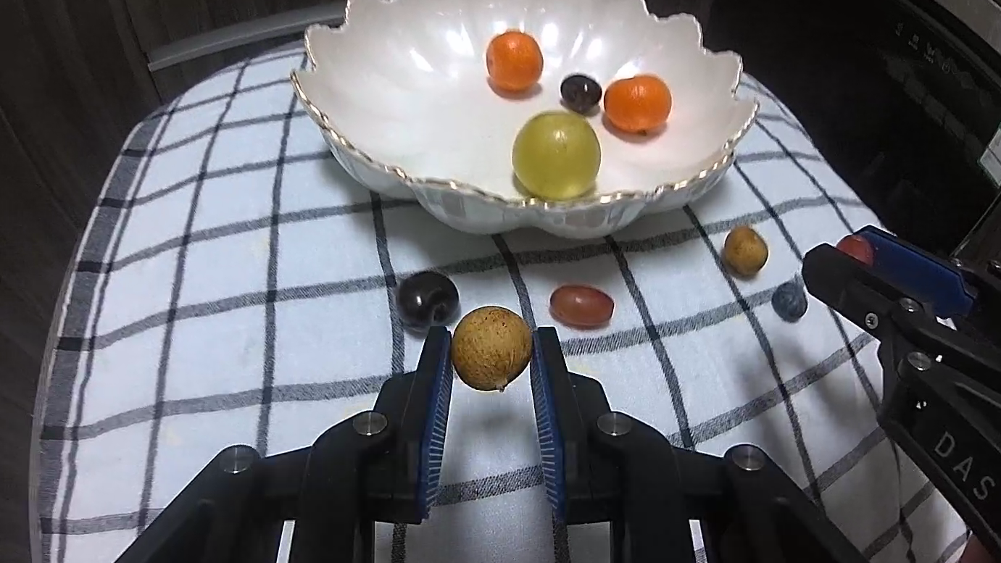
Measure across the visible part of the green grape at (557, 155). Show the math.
True span: about 4.7 cm
Endpoints: (512, 155), (601, 155)
Apparent span = 601 - 512 = 89 px
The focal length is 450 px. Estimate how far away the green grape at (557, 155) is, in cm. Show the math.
Distance from the camera = focal length * true span / apparent span = 450 * 4.7 / 89 = 23.8 cm
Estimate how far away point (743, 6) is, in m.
0.602
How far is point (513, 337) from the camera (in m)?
0.114
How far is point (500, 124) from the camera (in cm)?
29.1
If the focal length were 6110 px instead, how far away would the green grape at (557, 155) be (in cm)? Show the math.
Distance from the camera = focal length * true span / apparent span = 6110 * 4.7 / 89 = 322.7 cm
